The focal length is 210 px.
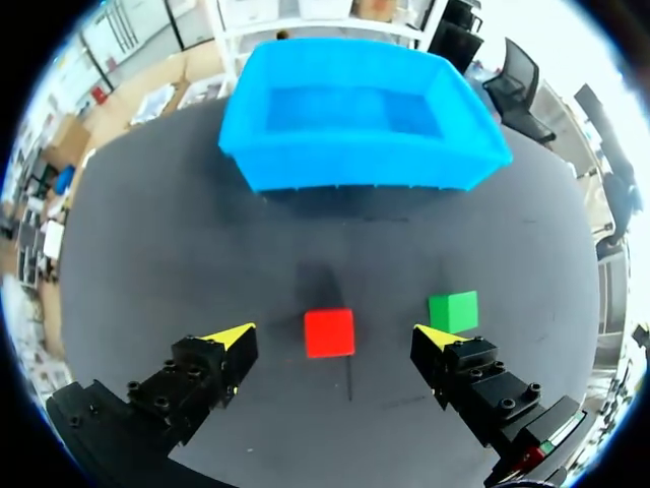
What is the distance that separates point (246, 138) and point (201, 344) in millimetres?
112

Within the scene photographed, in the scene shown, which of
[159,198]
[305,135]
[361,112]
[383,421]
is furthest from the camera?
[361,112]

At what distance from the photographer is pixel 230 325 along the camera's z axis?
147mm

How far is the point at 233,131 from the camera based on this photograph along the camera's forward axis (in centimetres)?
11.0

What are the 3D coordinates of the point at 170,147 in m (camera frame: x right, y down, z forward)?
(-0.198, -0.122, 0.180)

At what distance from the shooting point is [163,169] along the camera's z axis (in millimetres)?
171

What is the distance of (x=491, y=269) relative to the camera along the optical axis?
7.00 inches

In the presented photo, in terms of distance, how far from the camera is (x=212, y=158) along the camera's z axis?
18.0 cm

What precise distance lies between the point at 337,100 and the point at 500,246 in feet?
0.811

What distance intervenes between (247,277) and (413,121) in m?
0.242

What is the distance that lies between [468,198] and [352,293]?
160 mm

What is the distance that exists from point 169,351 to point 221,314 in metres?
0.072

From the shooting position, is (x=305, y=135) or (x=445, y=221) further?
(x=445, y=221)

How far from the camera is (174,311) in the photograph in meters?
0.142

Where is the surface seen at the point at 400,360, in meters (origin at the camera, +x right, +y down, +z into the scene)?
(0.054, 0.091, 0.152)

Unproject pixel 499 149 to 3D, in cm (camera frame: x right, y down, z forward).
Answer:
(14.5, -8.7, 13.2)

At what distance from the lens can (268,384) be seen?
139 mm

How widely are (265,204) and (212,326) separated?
0.111m

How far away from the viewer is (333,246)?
0.169 meters

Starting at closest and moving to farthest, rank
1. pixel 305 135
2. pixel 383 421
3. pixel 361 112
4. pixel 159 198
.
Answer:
pixel 305 135 < pixel 383 421 < pixel 159 198 < pixel 361 112

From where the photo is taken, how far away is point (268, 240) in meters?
0.166

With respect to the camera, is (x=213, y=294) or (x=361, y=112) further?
(x=361, y=112)

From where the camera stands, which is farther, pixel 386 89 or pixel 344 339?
pixel 386 89
